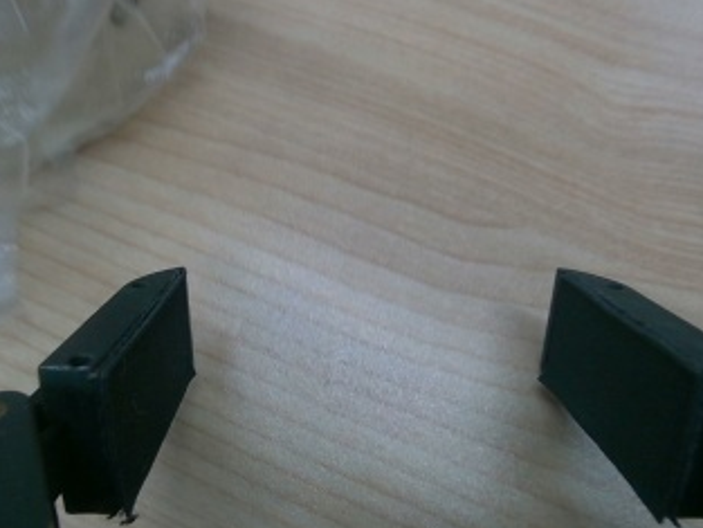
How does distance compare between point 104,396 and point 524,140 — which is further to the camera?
point 524,140

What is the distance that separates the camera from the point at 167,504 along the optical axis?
3.84 inches

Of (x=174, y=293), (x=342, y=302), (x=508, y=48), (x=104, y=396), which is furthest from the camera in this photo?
(x=508, y=48)

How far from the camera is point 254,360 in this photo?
0.357 ft

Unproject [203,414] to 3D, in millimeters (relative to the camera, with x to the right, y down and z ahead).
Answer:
(-32, 33, 104)

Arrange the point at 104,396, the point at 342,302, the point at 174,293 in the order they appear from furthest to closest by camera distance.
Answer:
the point at 342,302
the point at 174,293
the point at 104,396

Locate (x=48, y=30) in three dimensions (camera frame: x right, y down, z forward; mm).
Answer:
(-56, -43, 87)

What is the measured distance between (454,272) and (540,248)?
0.071 feet

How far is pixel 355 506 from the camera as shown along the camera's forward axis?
98 millimetres

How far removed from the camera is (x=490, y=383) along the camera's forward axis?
10.7 centimetres

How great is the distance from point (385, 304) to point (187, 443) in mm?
53

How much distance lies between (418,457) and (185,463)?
1.92 inches

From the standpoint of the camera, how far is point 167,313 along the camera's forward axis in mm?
79

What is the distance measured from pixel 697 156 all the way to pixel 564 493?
0.092 meters

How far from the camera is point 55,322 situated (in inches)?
4.41

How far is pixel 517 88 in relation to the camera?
0.139 metres

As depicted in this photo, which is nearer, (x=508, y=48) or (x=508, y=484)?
(x=508, y=484)

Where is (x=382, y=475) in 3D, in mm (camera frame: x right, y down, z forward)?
(6, 43, 100)

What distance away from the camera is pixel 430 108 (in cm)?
13.6

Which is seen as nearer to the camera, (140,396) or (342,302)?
(140,396)

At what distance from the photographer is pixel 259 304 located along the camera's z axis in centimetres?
11.4

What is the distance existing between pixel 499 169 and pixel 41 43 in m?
0.105
